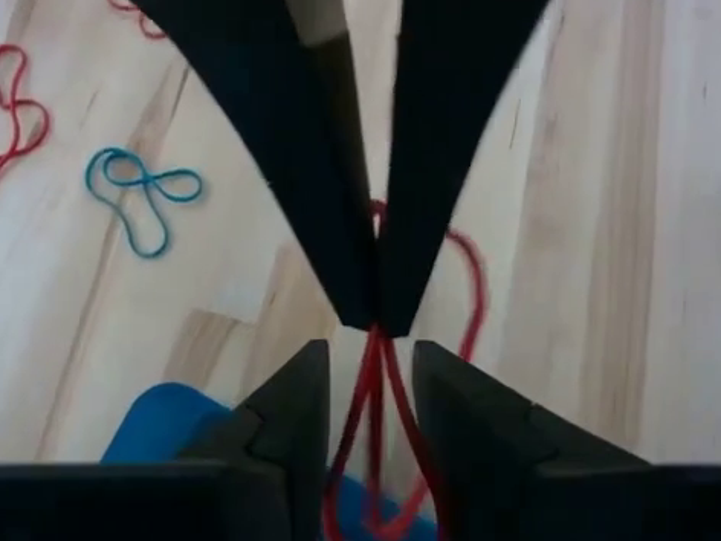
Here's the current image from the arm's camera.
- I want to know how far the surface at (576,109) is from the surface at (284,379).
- About 29.6 centimetres.
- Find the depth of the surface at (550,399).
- About 27.0 centimetres.
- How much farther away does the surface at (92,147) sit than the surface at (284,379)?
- By about 21.6 centimetres.
